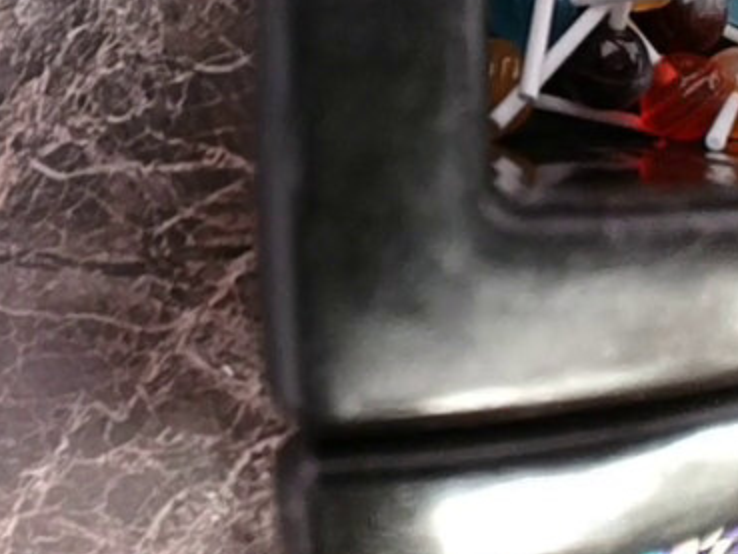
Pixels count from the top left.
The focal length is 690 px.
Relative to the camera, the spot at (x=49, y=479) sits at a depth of 13 cm.
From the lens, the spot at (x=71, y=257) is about 12 cm away.
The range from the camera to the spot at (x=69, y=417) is 12 cm.
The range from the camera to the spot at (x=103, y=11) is 11 cm.
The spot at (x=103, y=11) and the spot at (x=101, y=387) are 7 cm apart.
